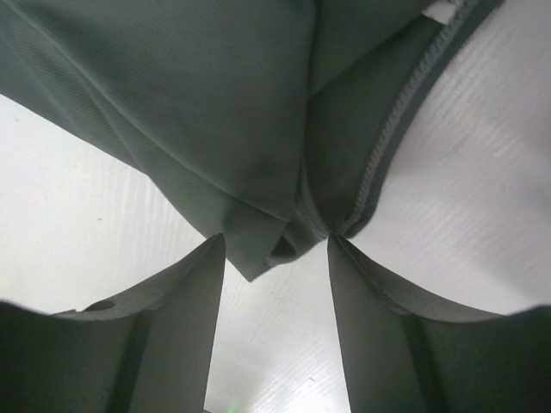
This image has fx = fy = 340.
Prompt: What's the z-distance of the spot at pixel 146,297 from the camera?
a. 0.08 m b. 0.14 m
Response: a. 0.08 m

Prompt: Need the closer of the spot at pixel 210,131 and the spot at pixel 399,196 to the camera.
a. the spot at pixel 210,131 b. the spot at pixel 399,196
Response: a. the spot at pixel 210,131

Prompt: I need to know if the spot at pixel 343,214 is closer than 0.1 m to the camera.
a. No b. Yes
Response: a. No

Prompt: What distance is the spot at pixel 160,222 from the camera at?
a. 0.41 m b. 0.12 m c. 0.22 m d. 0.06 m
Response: c. 0.22 m

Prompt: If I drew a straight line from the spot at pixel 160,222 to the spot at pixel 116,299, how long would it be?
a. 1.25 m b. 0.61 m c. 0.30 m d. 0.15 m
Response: d. 0.15 m

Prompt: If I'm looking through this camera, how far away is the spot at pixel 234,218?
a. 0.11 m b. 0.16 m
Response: b. 0.16 m

